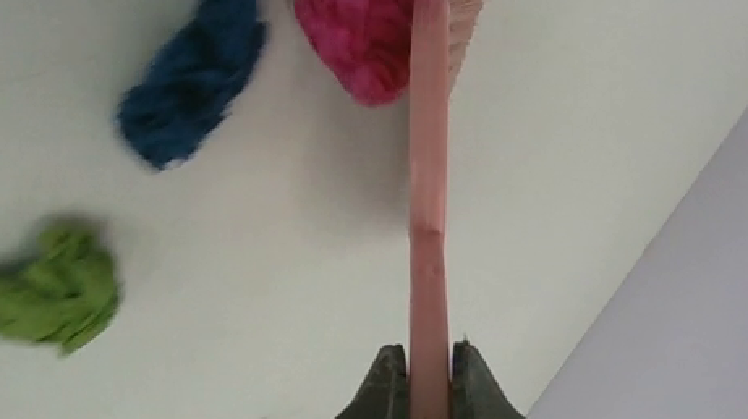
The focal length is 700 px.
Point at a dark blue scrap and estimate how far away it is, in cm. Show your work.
Location: (172, 109)
Endpoints: (165, 45), (233, 97)
Apparent size = √((233 − 165)² + (97 − 45)²) = 86 px
Physical size ≈ 2.2 cm
Distance = focal length × physical size ÷ apparent size = 700 × 2.2 ÷ 86 = 17.9 cm
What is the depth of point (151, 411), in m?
0.291
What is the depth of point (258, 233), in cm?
26.2
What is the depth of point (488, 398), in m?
0.110
